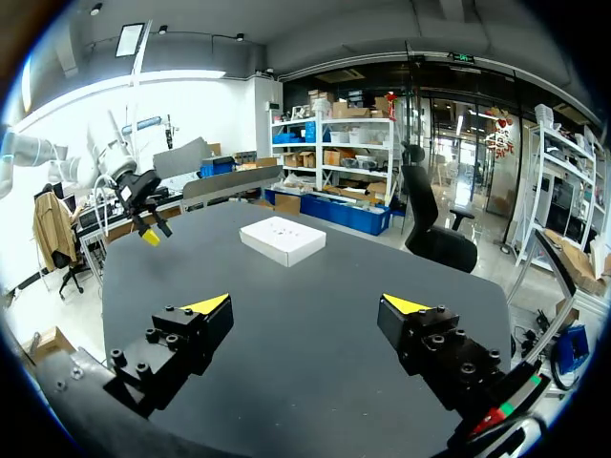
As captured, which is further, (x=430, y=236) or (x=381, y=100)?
(x=381, y=100)

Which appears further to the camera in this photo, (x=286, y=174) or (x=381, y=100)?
(x=286, y=174)

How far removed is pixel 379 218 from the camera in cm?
225.4

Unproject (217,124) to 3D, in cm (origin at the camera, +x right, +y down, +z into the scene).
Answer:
(-165.3, -191.9, 305.1)

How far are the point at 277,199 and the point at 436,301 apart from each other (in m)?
2.30

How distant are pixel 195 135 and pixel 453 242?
12.431 feet

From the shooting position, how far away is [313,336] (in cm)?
27.4

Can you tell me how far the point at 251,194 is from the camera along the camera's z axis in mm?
3093

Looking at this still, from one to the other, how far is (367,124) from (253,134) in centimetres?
211.6

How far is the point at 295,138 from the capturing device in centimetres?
325.1

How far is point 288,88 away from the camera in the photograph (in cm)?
359.1

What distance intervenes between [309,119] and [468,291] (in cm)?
316.9

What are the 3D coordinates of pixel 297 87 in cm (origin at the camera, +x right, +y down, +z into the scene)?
(-21.9, -304.0, 352.2)

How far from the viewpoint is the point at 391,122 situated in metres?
2.04

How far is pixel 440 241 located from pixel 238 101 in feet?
13.13

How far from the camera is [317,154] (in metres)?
3.01

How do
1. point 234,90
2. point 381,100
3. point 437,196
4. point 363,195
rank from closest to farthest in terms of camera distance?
1. point 381,100
2. point 363,195
3. point 234,90
4. point 437,196

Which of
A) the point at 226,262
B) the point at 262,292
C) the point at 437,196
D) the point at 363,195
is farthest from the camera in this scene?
the point at 437,196

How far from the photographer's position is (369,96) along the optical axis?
7.300 ft

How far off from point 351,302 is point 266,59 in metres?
4.10

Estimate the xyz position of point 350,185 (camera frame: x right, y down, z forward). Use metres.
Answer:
(0.708, -0.720, 3.198)

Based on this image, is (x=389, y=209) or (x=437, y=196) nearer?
(x=389, y=209)

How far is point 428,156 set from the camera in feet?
12.99
